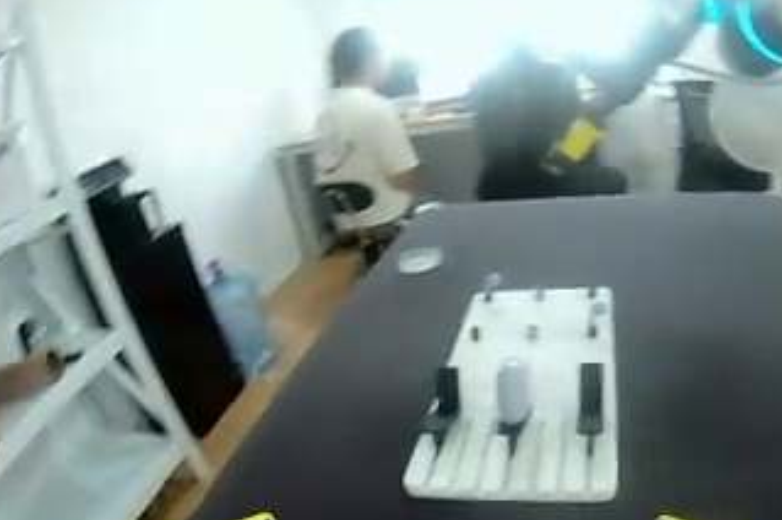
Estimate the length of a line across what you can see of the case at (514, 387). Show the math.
Actual size: about 5.6 cm
Edge pixels: (514, 359), (514, 432)
Size in pixels = 432 - 359 = 73 px
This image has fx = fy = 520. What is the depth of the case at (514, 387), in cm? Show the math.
Distance = focal length * actual size / size in pixels = 520 * 5.6 / 73 = 39.9 cm
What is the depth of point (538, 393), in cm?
44.3
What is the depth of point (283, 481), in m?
0.41
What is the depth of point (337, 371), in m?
0.54
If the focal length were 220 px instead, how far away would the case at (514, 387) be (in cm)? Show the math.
Distance = focal length * actual size / size in pixels = 220 * 5.6 / 73 = 16.9 cm
